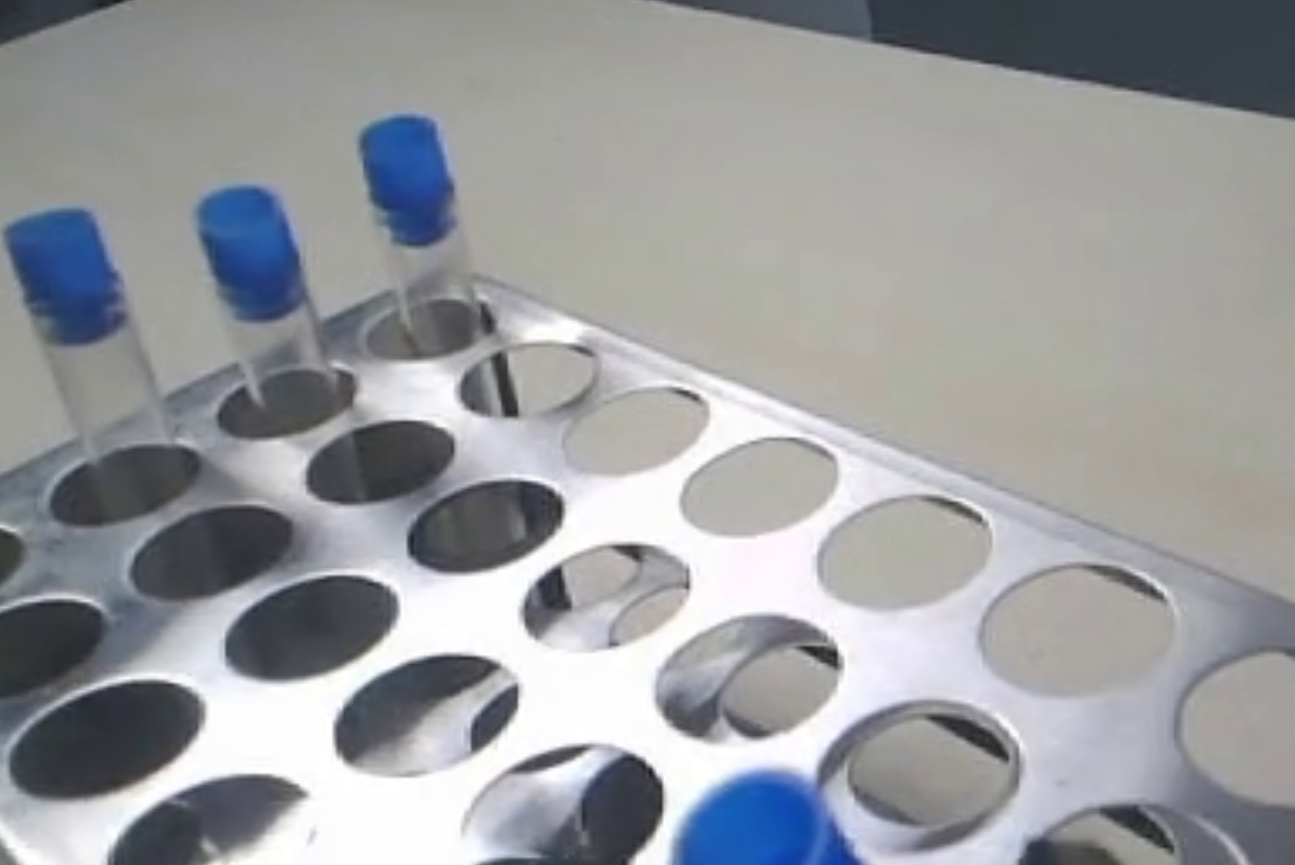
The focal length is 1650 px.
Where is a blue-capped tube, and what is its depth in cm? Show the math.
Location: (55, 250)
Opposite edges: (44, 214), (126, 442)
Span in pixels = sqrt((126 - 44)^2 + (442 - 214)^2) = 242 px
Real span: about 3.5 cm
Depth = focal length * real span / span in pixels = 1650 * 3.5 / 242 = 23.9 cm
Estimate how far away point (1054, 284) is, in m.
0.424
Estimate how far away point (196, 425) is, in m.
0.249
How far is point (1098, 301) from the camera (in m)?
0.415
